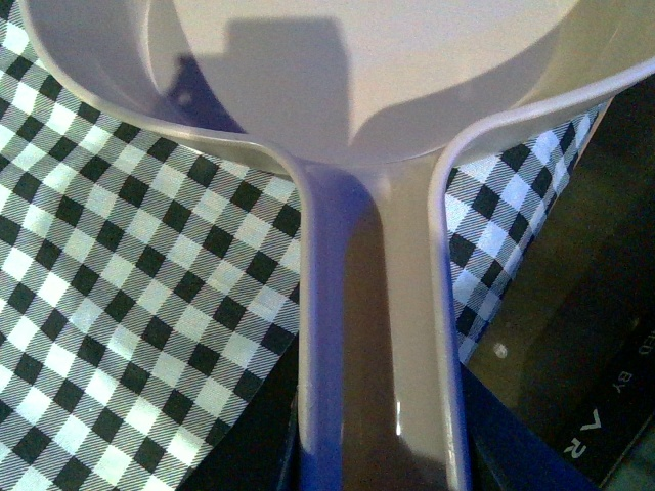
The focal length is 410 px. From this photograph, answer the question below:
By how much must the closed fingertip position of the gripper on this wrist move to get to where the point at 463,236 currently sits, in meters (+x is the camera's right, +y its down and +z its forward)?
(0.043, -0.027, 0.053)

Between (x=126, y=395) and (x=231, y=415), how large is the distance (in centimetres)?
4.5

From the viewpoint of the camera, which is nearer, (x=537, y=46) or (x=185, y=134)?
(x=185, y=134)

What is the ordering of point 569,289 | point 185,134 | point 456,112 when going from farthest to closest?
point 569,289 → point 456,112 → point 185,134

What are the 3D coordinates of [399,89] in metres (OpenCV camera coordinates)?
(0.027, -0.060, 0.152)

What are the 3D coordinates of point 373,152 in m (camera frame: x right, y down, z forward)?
(0.017, -0.035, 0.147)

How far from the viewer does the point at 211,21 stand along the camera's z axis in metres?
0.167

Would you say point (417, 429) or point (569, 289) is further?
point (569, 289)

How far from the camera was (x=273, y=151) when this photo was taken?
87 mm

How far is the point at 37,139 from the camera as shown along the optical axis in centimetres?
17.9

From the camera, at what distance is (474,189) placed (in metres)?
0.154

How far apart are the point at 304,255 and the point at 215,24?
0.136 m

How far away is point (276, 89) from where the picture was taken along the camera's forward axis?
158 mm

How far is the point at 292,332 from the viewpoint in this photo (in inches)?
6.03

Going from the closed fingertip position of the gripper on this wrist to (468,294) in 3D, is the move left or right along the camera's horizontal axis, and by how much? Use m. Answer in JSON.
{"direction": "right", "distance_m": 0.046}

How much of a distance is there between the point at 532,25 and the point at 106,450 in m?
0.228

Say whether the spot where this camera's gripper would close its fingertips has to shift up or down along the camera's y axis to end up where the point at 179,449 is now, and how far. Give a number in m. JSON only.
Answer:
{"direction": "down", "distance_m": 0.055}

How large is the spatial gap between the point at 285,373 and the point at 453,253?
95 mm

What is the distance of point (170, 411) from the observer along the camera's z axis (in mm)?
158

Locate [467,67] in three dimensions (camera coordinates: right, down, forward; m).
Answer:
(0.052, -0.068, 0.150)

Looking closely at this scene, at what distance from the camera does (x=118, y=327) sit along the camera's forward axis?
163 mm

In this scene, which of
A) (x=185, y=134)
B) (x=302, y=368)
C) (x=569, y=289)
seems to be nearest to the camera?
(x=302, y=368)

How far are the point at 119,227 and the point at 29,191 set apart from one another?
0.047 m

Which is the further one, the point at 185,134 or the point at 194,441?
the point at 194,441

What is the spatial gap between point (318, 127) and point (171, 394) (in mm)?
117

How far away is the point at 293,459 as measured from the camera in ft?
0.230

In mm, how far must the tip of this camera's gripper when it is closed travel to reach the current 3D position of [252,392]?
71
